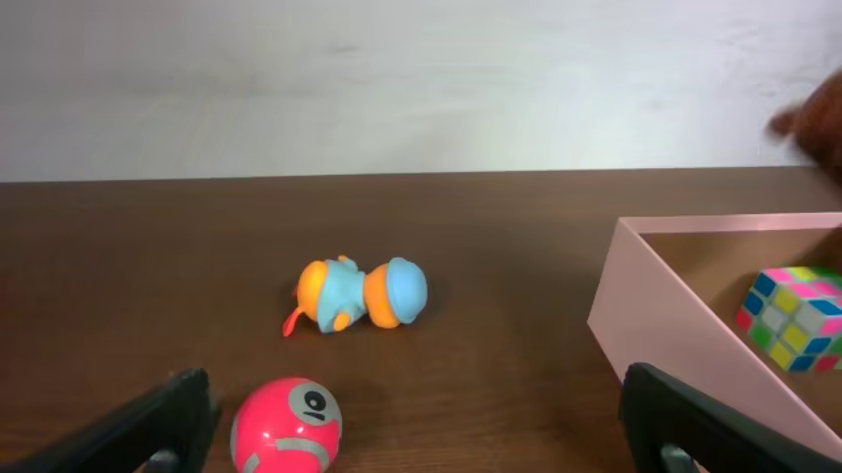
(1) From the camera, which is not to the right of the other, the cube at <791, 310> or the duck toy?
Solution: The duck toy
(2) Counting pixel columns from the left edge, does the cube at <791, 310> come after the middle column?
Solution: Yes
